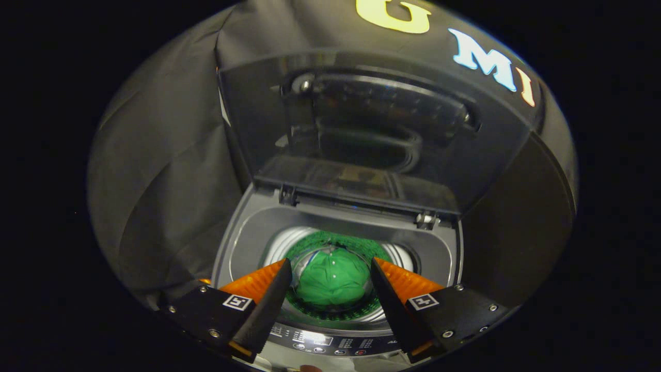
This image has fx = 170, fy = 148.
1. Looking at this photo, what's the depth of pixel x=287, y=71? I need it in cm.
roughly 11.6 centimeters
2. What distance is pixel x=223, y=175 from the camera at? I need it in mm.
roughly 553 millimeters
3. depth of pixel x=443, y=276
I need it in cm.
roughly 20.8 centimeters
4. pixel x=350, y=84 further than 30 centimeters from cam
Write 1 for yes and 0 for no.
0
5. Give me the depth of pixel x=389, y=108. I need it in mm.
roughly 136 millimeters
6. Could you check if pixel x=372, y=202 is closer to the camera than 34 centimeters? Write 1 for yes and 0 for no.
1
